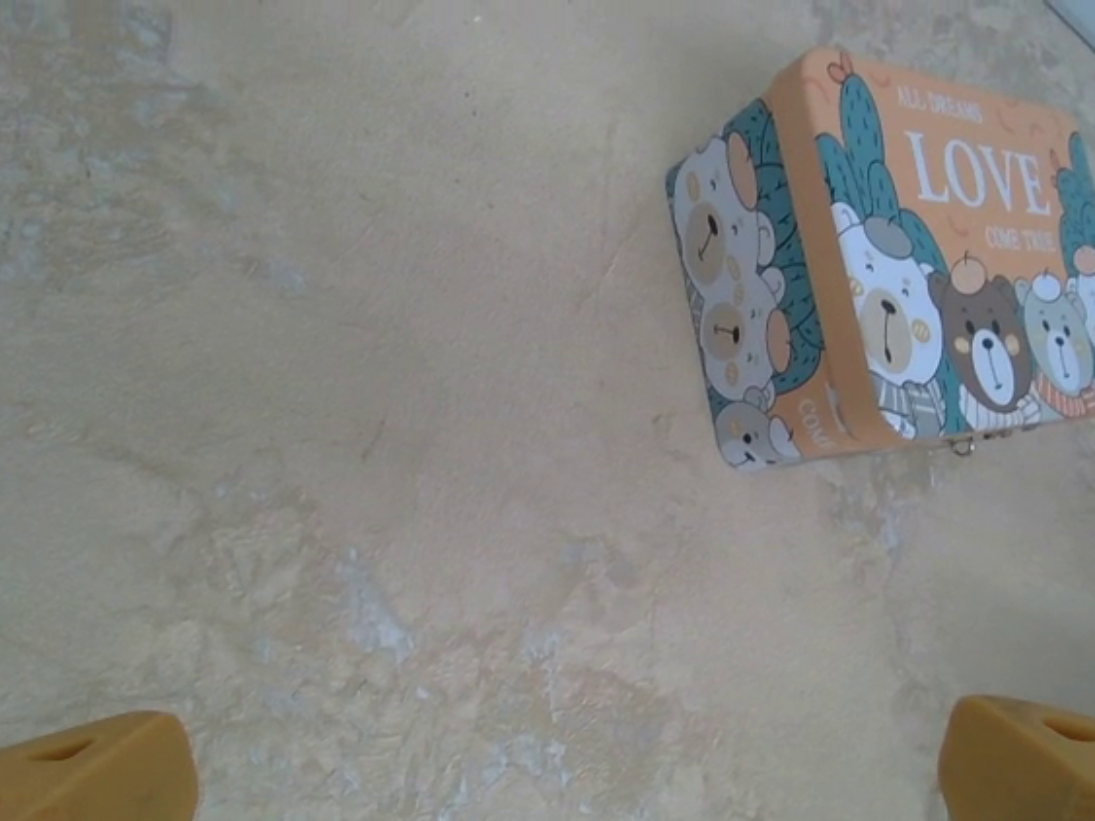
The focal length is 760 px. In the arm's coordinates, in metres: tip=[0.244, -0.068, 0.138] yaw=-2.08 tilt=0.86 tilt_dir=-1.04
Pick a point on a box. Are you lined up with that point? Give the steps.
Box: at (911, 253)
Going straight down, the gripper lands at: (321, 700)
Offset right in the picture ≈ 0.158 m
Offset up in the picture ≈ 0.138 m
Picture right, in the arm's axes = (cos(yaw), sin(yaw)) = (cos(-2.08), sin(-2.08)) = (-0.487, -0.873)
Picture up, in the arm's axes = (-sin(yaw), cos(yaw)) = (0.873, -0.487)
Move = offset right · picture right + offset up · picture up = 0.158 · (-0.487, -0.873) + 0.138 · (0.873, -0.487) = (0.044, -0.205) m
Target = tip + move = (0.244, -0.068) + (0.044, -0.205) = (0.288, -0.273) m
Distance to move = √(0.044² + (-0.205)²) = 0.210 m
Lined up (within 0.02 m)? 0.210 ≥ 0.02, so no
